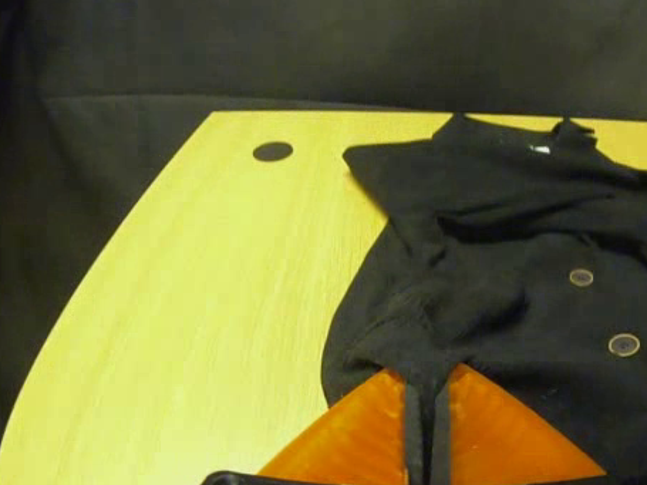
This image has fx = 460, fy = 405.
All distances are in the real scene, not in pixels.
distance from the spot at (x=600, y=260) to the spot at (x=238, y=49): 68.0 cm.
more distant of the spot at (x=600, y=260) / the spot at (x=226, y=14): The spot at (x=226, y=14).
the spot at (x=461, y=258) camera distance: 34.0 cm.
